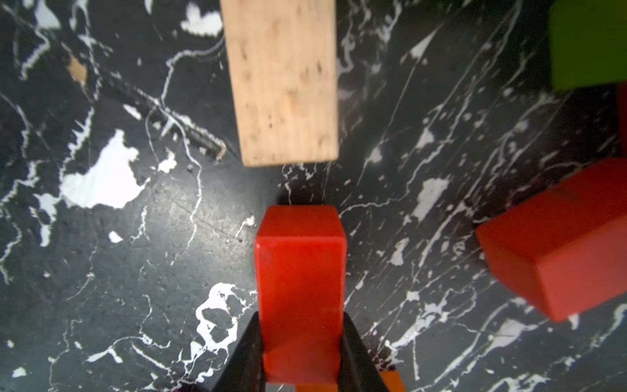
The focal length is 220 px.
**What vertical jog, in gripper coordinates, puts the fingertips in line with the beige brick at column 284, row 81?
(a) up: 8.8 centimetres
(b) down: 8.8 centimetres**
(a)

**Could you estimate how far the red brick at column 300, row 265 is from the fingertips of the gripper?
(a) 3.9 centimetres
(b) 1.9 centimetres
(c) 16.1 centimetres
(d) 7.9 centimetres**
(a)

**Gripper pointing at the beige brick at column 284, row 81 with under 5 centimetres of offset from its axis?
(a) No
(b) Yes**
(a)

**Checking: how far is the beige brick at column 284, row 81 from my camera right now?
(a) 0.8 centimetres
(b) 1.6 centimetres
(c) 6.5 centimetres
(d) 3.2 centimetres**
(c)

